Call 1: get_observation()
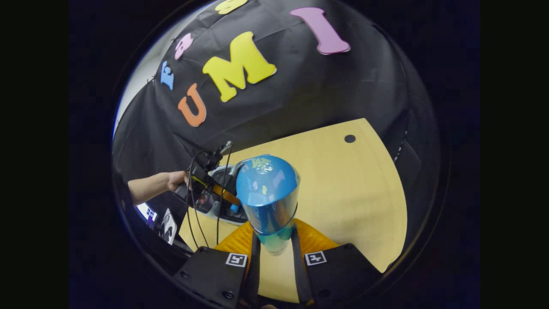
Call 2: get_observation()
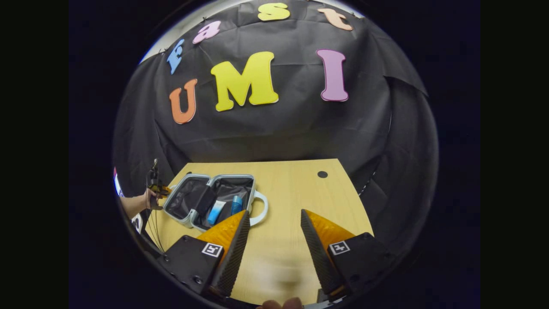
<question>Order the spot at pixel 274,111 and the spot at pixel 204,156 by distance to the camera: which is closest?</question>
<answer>the spot at pixel 274,111</answer>
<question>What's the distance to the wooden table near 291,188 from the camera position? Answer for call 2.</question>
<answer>26 inches</answer>
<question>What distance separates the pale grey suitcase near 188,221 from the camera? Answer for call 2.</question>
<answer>18 inches</answer>
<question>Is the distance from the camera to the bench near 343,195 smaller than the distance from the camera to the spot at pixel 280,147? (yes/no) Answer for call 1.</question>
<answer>yes</answer>
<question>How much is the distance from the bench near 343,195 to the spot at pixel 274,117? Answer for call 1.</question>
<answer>22 inches</answer>
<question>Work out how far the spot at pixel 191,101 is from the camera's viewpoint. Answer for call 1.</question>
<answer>26 inches</answer>
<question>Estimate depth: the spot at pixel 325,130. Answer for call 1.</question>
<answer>26 inches</answer>
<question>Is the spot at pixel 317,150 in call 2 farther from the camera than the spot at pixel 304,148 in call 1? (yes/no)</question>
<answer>yes</answer>
